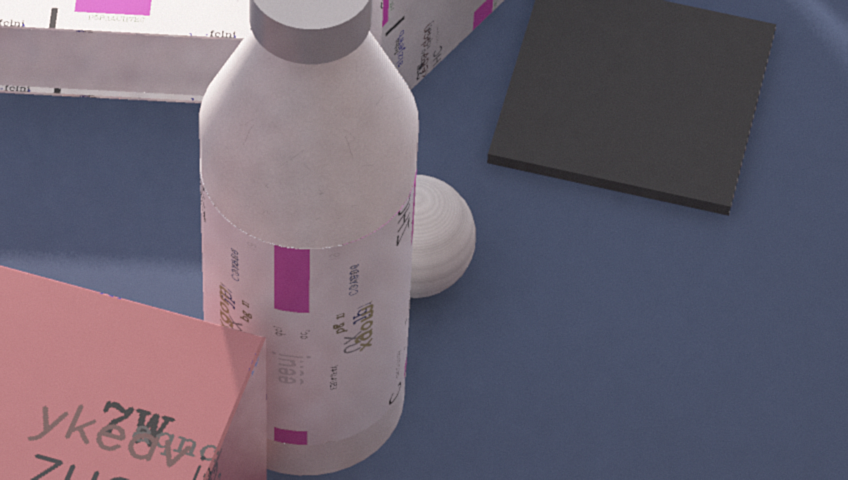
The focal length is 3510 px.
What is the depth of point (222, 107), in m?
0.87
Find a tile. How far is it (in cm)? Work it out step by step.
Position in the image: (635, 98)
Edge pixels: (514, 68), (752, 120)
Size in pixels = sqrt((752 - 514)^2 + (120 - 68)^2) = 244 px
True size ≈ 7.3 cm
Depth = focal length * true size / size in pixels = 3510 * 7.3 / 244 = 105.0 cm
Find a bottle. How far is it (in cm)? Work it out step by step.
Position in the image: (313, 224)
Edge pixels: (202, 237), (412, 237)
Size in pixels = 412 - 202 = 210 px
True size ≈ 5.4 cm
Depth = focal length * true size / size in pixels = 3510 * 5.4 / 210 = 90.3 cm
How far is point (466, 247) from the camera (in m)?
0.99
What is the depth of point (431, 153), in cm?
103.6
